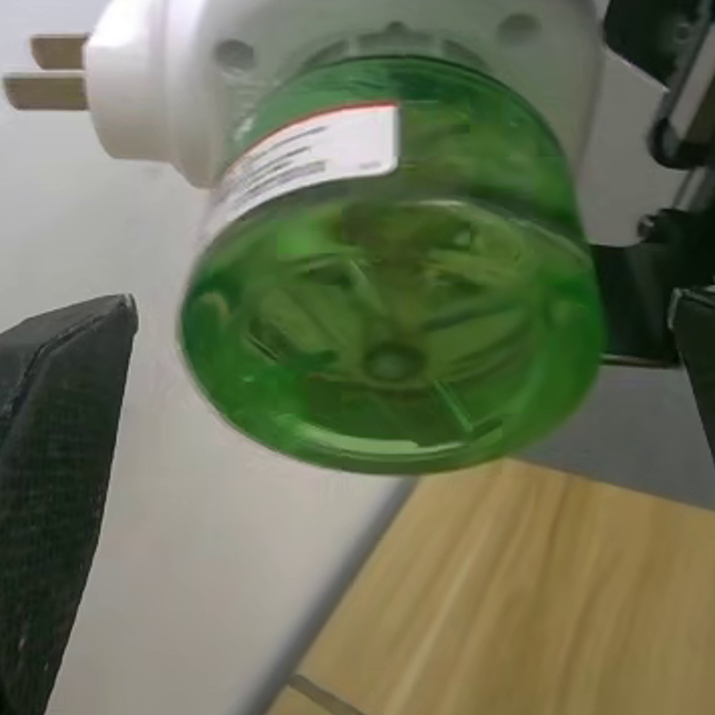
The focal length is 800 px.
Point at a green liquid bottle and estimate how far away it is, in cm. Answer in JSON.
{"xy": [392, 304], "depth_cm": 8.8}
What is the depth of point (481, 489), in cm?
51.5
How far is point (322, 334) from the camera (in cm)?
9.1
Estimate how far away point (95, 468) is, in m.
0.08
